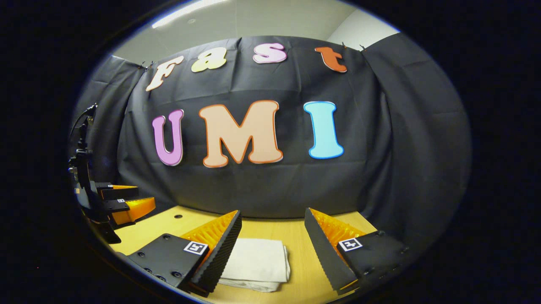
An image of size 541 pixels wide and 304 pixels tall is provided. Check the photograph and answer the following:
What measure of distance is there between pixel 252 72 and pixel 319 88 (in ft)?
1.204

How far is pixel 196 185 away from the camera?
2.132ft

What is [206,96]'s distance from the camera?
0.603 metres

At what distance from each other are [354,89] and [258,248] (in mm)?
918

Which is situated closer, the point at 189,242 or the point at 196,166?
the point at 189,242

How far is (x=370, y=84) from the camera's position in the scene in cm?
53.1

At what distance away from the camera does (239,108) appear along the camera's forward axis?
0.602m

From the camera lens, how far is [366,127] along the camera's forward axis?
53.4 cm

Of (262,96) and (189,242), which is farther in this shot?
(262,96)

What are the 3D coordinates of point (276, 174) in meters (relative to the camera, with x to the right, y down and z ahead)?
(0.024, 0.100, 0.613)

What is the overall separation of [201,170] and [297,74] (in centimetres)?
76.7

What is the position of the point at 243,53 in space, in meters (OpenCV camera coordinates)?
(-0.171, -0.706, 0.595)

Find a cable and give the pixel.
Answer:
(75, 125)

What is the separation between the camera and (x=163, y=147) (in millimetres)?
620

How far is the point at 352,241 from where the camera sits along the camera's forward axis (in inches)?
2.42

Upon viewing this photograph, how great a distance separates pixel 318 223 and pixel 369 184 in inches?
25.56

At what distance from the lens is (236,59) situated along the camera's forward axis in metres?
0.587

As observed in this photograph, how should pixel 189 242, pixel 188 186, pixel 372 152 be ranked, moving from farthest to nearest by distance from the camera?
pixel 188 186
pixel 372 152
pixel 189 242
